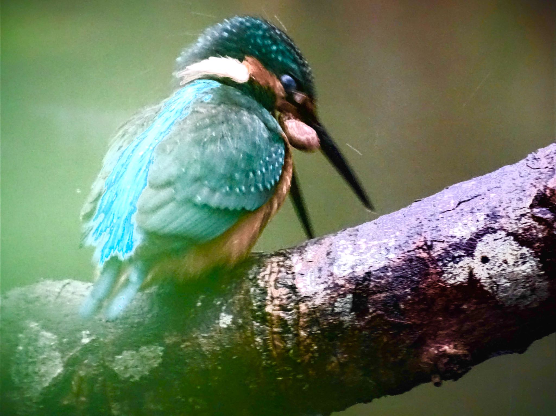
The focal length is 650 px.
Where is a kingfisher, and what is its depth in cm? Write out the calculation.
Pixel: (204, 164)
Edge pixels: (82, 315), (298, 49)
Size in the image = √((298 - 82)² + (315 - 49)²) = 343 px
Real size ≈ 11.4 cm
Distance = focal length × real size / size in the image = 650 × 11.4 / 343 = 21.6 cm
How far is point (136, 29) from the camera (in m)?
0.239
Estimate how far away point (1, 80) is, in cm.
23.2
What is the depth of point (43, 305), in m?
0.214
